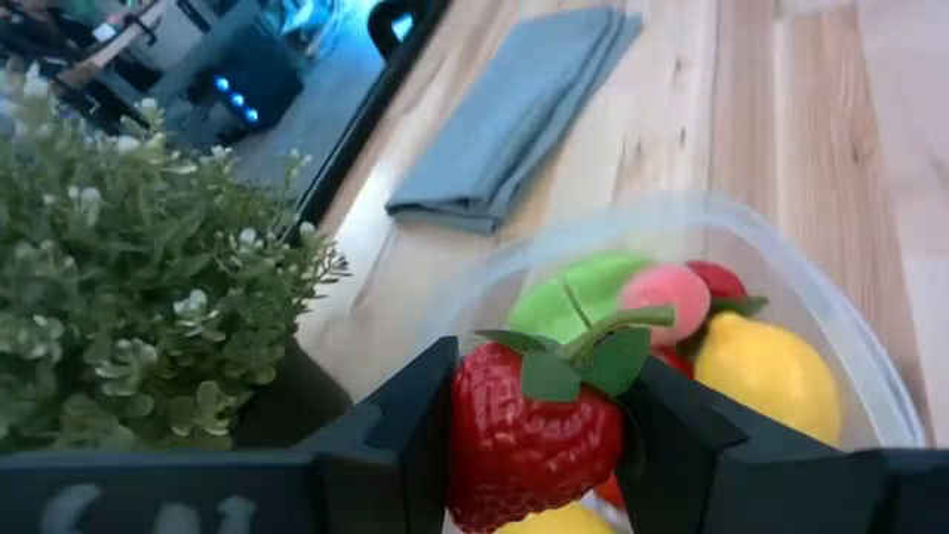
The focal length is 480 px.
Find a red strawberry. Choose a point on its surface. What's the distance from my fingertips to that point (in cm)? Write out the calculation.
Where the fingertips would meet: pixel (523, 355), depth ≈ 11.0 cm
Red strawberry: pixel (536, 450), depth ≈ 7.6 cm
Ahead = object depth - fingertip depth = 7.6 - 11.0 = -3.4 cm
Right of the fingertips ≈ -0.1 cm
Down from the fingertips ≈ 0.9 cm
Straight-line distance = √(ahead² + right² + down²) = √((-3.4)² + (-0.1)² + 0.9²) = 3.5 cm
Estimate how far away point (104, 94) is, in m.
2.71
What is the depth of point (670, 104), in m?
0.33
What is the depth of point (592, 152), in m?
0.33
